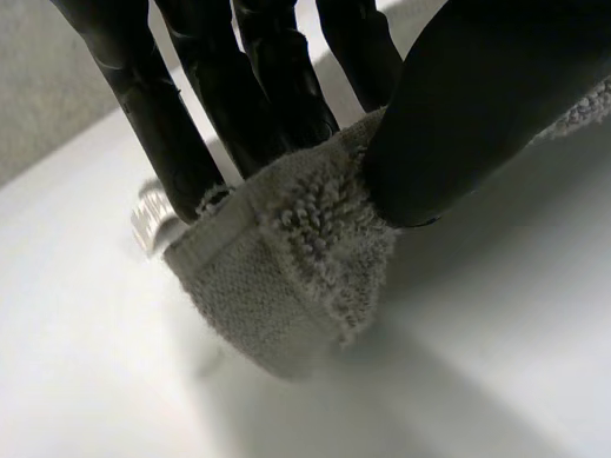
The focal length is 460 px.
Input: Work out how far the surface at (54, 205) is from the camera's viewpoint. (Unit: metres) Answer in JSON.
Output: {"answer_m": 0.504}
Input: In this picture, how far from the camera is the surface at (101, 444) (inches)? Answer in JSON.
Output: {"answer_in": 9.5}
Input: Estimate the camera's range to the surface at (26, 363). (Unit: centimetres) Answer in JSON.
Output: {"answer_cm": 31.4}
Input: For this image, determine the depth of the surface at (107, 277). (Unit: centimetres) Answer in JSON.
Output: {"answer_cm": 35.0}
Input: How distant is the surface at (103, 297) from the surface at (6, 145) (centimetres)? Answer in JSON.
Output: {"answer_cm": 44.3}
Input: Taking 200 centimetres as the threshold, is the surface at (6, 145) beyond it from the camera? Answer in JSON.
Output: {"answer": false}
